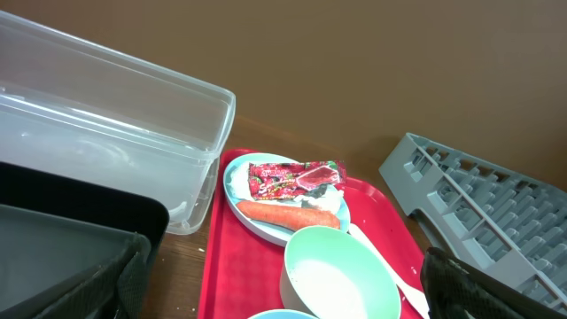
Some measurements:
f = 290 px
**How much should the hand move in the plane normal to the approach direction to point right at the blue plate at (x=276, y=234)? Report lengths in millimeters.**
Left by 9 mm and down by 160 mm.

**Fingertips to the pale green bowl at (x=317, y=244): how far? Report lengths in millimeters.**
236 mm.

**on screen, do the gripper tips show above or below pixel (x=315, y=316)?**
Above.

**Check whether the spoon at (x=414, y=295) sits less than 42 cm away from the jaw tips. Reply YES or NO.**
YES.

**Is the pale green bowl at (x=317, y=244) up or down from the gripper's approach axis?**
Down.

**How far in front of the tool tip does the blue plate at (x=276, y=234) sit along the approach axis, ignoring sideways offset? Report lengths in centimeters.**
20.1 cm.

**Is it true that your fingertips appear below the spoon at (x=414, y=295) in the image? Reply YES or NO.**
NO.

